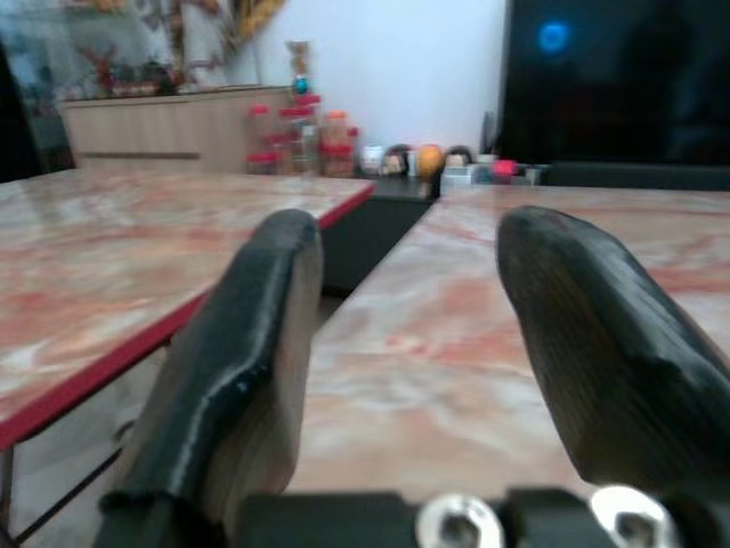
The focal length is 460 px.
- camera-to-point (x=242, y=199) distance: 85.6 cm
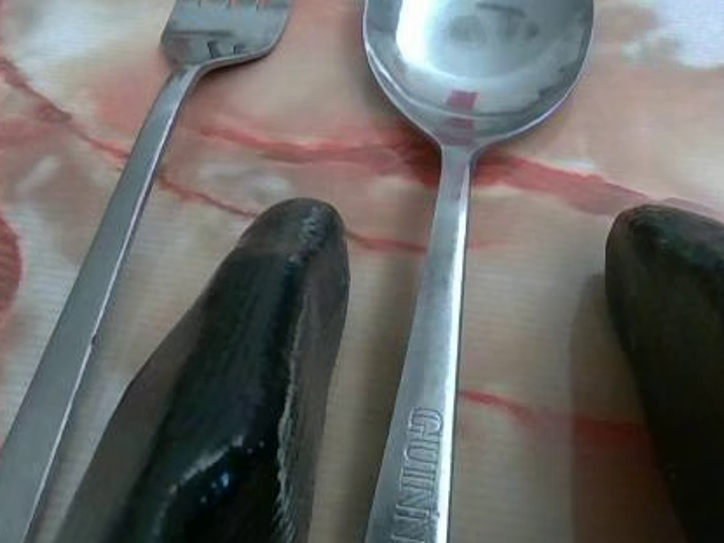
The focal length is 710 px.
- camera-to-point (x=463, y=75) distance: 12.6 cm
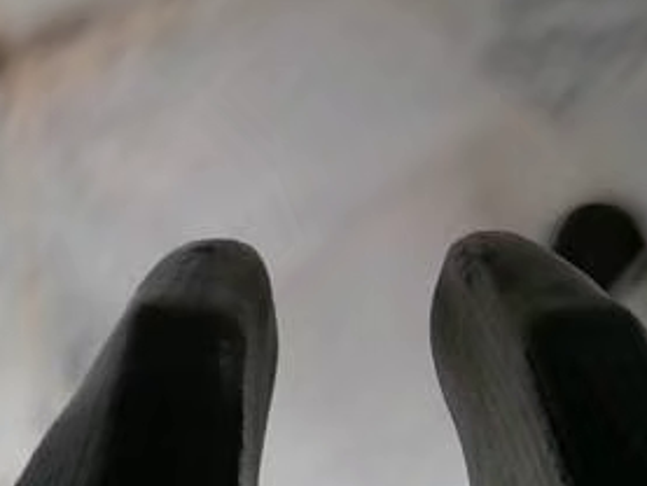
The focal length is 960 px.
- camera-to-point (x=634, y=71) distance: 66.6 cm
